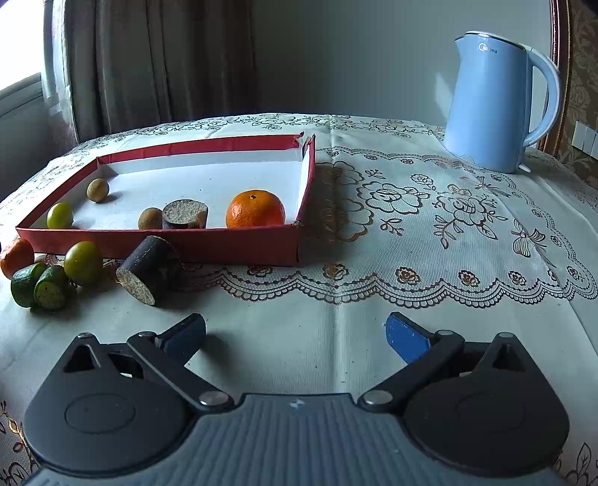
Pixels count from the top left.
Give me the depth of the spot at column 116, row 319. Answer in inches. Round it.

About 6 in

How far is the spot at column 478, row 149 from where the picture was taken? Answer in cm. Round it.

About 36 cm

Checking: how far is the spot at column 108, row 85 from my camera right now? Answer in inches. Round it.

About 23 in

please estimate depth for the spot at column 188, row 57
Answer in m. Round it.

About 0.79 m

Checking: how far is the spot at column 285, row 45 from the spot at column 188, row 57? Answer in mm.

About 436 mm

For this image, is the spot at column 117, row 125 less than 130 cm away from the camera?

Yes

